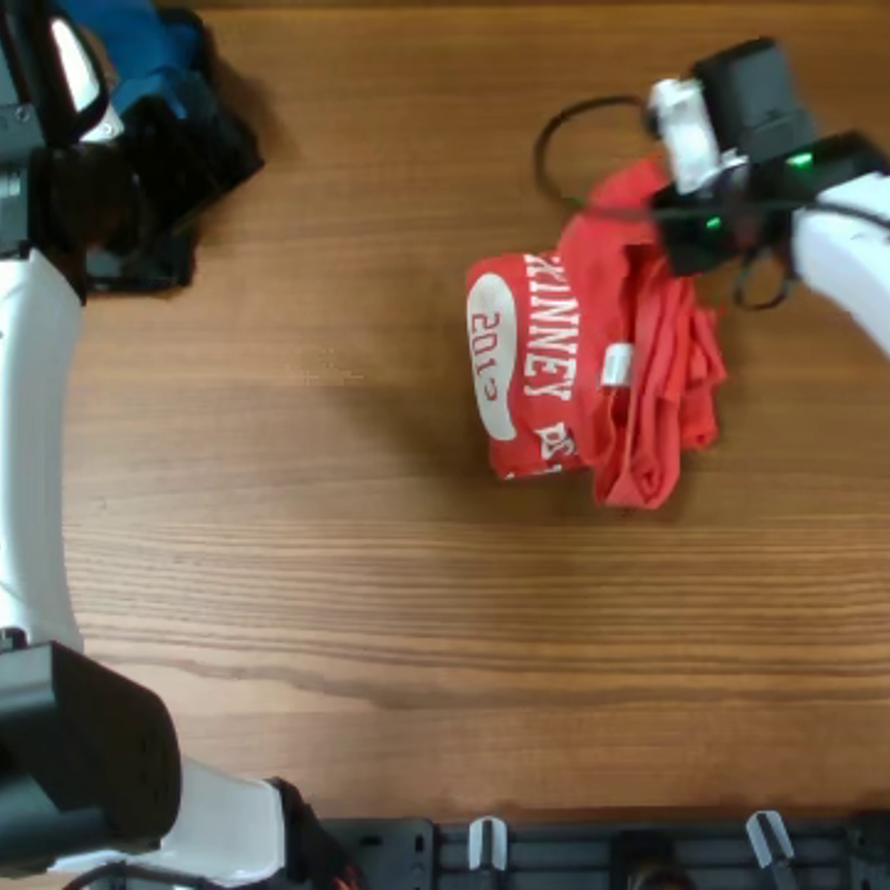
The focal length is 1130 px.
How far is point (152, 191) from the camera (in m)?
0.641
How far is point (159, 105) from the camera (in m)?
0.645
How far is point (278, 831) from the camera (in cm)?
67.5
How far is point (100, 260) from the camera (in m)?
0.678
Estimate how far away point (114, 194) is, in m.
0.602
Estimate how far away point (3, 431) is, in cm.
44.7
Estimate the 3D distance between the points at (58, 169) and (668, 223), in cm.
42.3
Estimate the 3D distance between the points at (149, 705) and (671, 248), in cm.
48.3
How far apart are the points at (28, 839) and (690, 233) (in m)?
0.564
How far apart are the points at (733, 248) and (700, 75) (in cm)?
12.4
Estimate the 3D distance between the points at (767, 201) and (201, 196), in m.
0.330
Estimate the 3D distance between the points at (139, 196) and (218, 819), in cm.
34.3
